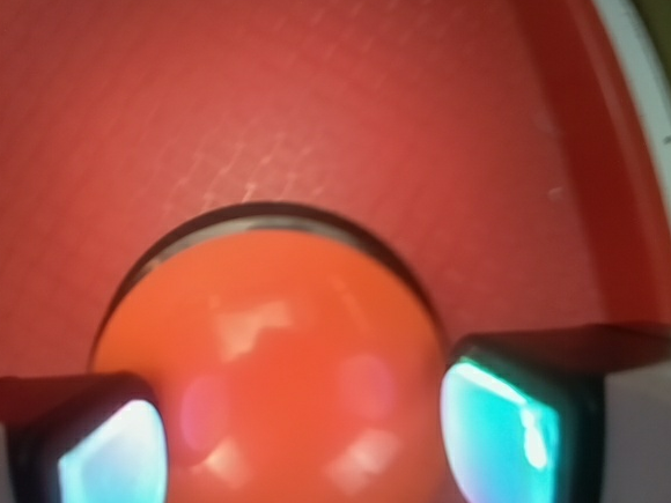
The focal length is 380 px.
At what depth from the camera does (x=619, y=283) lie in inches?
4.32

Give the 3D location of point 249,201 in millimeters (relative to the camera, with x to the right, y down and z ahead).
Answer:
(-24, -14, 105)

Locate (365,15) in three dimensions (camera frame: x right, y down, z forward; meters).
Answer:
(0.009, -0.070, 0.112)

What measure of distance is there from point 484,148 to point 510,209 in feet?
0.064

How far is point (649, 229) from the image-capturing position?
101 millimetres

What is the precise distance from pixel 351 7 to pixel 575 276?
10.4cm

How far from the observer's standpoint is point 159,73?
10.3 cm

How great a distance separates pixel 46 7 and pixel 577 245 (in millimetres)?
175

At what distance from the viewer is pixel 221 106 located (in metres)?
0.105

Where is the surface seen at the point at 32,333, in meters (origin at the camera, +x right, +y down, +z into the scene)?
(-0.084, 0.023, 0.095)

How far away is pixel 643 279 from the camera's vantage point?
104mm

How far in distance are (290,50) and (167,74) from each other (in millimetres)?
36

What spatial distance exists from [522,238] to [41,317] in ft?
0.456

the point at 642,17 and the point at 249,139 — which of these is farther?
the point at 642,17

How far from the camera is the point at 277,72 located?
0.108m

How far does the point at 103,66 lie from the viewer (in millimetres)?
101

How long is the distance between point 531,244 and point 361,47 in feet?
0.250

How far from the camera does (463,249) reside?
0.367ft

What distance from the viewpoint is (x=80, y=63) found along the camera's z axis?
0.101 meters

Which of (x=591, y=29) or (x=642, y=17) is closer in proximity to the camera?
(x=591, y=29)
